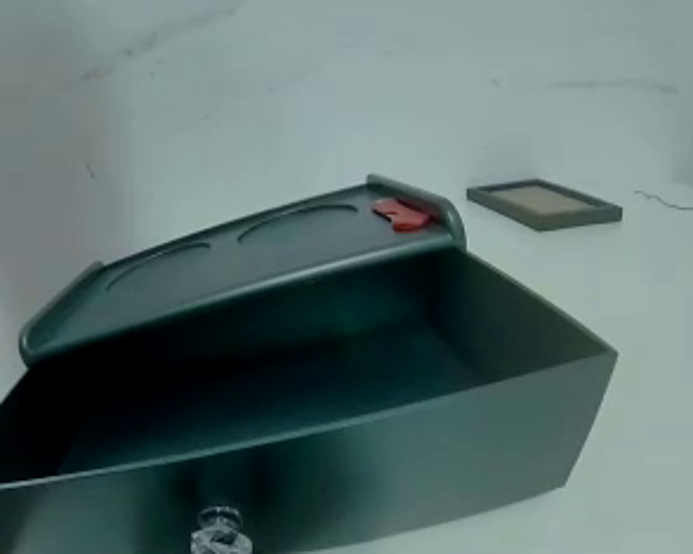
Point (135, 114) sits 40 centimeters from the camera.
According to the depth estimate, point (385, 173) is 49 centimeters from the camera.
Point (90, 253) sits 44 centimeters from the camera.
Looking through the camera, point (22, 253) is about 41 centimeters away.
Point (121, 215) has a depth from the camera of 43 centimeters.
